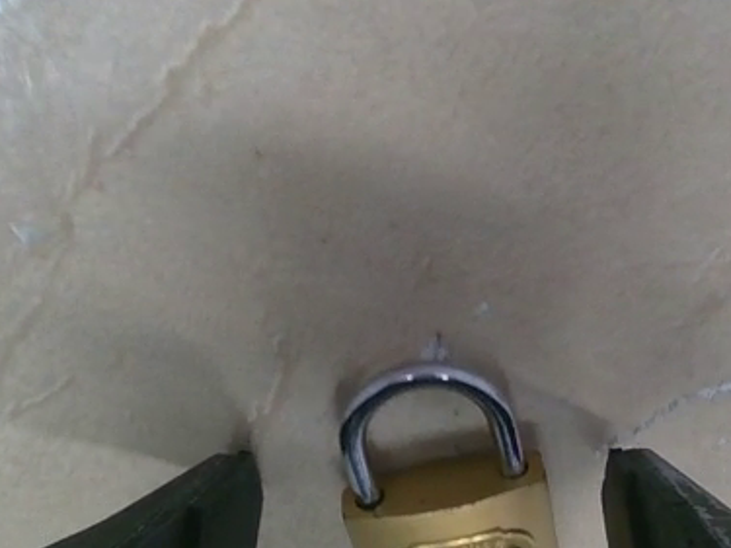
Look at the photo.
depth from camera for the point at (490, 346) 140 mm
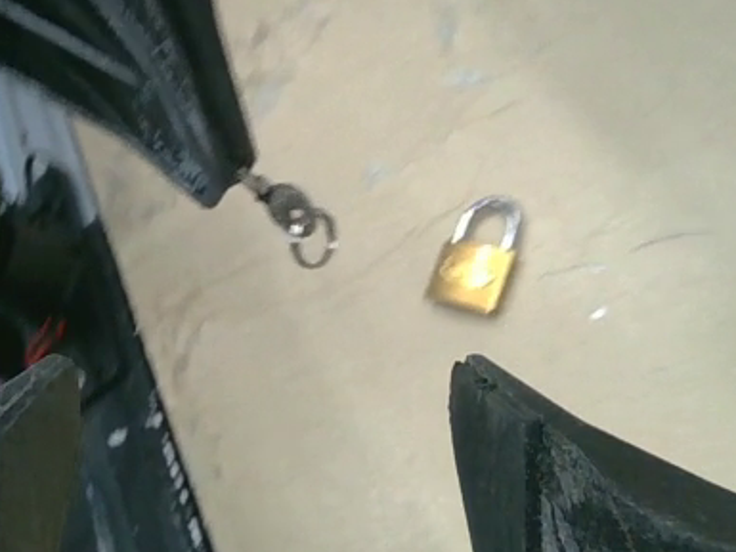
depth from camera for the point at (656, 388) 360 mm
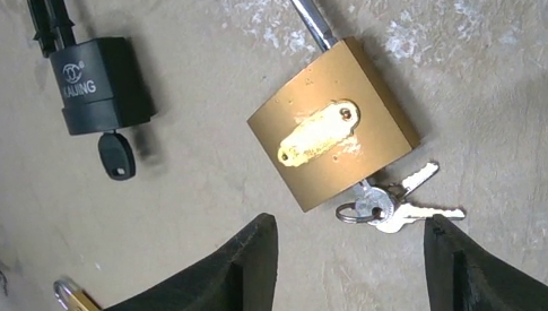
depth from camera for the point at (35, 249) 473 mm
